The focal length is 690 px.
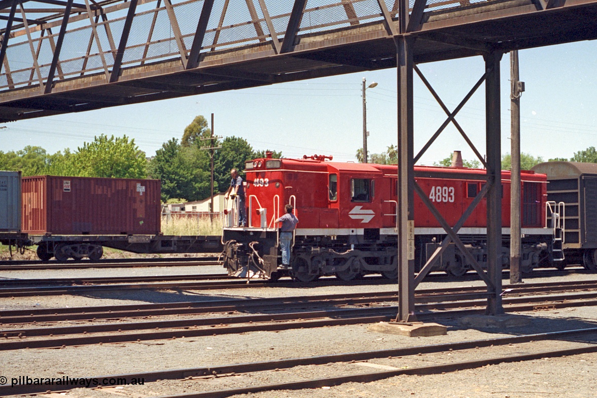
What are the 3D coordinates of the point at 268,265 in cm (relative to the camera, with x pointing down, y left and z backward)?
(188, 84, -1953)

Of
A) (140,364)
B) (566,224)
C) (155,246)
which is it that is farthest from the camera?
(155,246)

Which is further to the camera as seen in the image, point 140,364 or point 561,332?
point 561,332

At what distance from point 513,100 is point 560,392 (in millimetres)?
15504

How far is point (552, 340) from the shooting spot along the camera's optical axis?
11404 mm

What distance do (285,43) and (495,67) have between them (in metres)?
3.83

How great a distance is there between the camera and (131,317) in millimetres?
13238

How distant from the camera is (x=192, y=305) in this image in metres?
14.6

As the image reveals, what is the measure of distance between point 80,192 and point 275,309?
18.2m

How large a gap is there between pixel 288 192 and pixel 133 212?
45.5 feet

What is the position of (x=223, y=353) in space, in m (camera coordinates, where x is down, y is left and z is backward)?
(2.18, 1.06, -9.80)

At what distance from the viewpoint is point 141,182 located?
32349 mm

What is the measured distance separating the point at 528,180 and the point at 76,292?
640 inches

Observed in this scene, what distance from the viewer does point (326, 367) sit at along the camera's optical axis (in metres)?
8.87

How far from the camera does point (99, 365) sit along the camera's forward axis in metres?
8.72

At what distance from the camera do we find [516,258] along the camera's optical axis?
21.8 m

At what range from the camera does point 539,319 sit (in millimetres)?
14000

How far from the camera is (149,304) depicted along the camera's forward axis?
48.5 ft

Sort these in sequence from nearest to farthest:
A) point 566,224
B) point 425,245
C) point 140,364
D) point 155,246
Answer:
point 140,364 → point 425,245 → point 566,224 → point 155,246

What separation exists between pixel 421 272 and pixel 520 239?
37.5ft

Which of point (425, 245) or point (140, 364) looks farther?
point (425, 245)

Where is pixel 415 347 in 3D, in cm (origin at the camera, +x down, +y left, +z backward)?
(215, -169, -1004)

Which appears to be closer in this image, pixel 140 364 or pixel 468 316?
pixel 140 364
